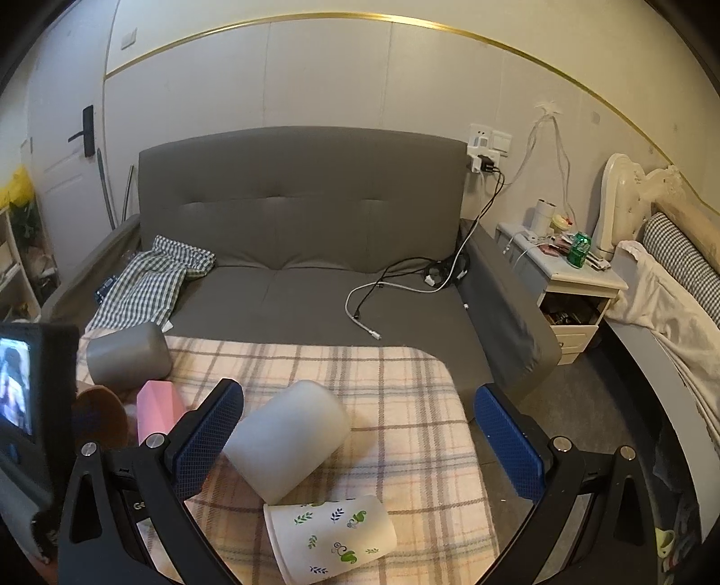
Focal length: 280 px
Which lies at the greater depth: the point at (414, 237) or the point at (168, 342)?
the point at (414, 237)
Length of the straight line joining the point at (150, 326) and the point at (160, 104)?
984 mm
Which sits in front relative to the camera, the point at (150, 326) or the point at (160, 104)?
the point at (150, 326)
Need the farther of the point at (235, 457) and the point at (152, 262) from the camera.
the point at (152, 262)
